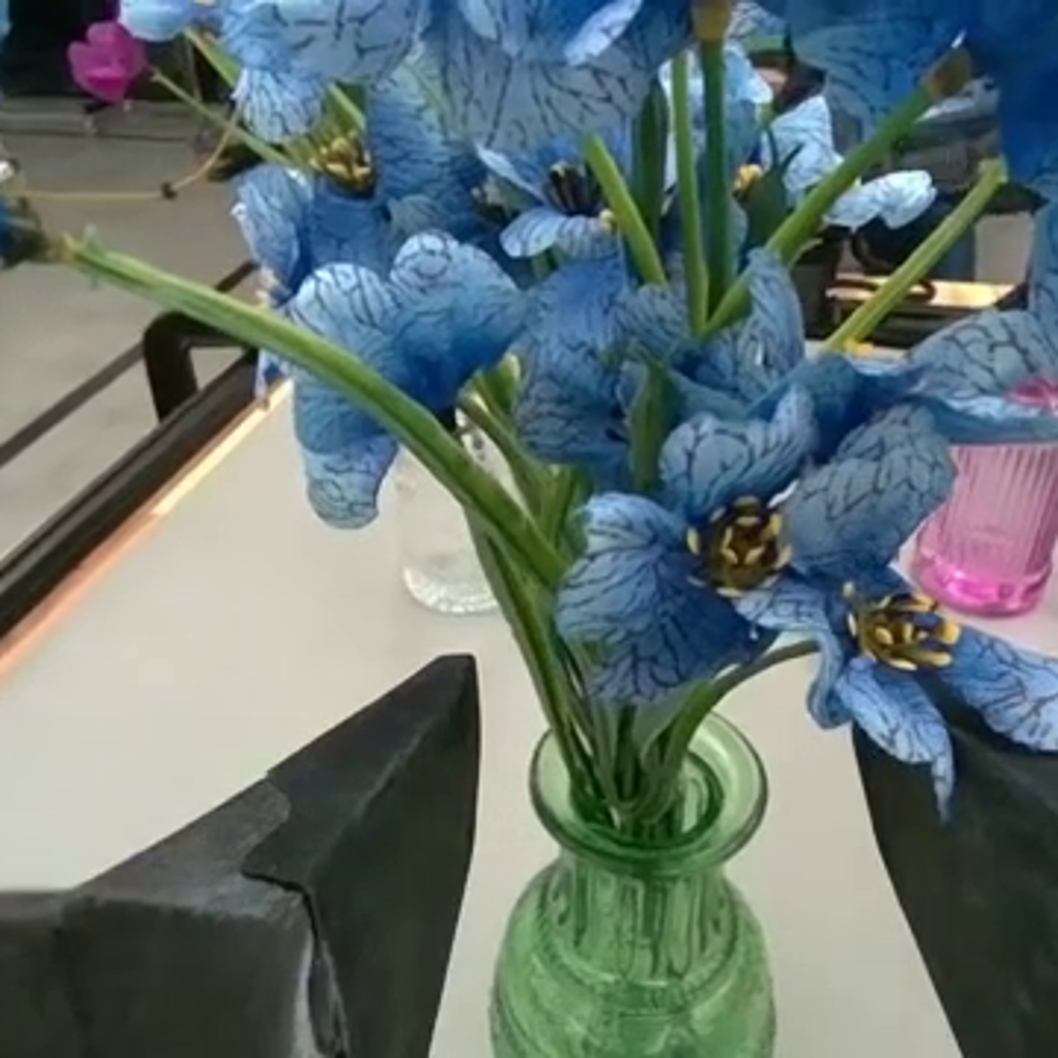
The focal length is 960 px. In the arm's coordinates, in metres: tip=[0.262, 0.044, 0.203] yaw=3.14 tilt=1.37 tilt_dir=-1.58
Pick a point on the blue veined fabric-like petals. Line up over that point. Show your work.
Blue veined fabric-like petals: pixel (724, 504)
Where the gripper would land: (667, 704)
Gap right in the picture ≈ 0.003 m
Gap up in the picture ≈ -0.001 m
Picture right, in the arm's axes = (cos(yaw), sin(yaw)) = (cos(3.14), sin(3.14)) = (-1.000, 0.002)
Picture up, in the arm's axes = (-sin(yaw), cos(yaw)) = (-0.002, -1.000)
Move = gap right × picture right + gap up × picture up = 0.003 × (-1.000, 0.002) + (-0.001) × (-0.002, -1.000) = (-0.003, 0.001) m
Goal = tip + move = (0.262, 0.044) + (-0.003, 0.001) = (0.259, 0.045) m
Distance to move = √((-0.003)² + 0.001²) = 0.003 m
Lined up before moving (within 0.02 m)? 0.003 < 0.02, so yes
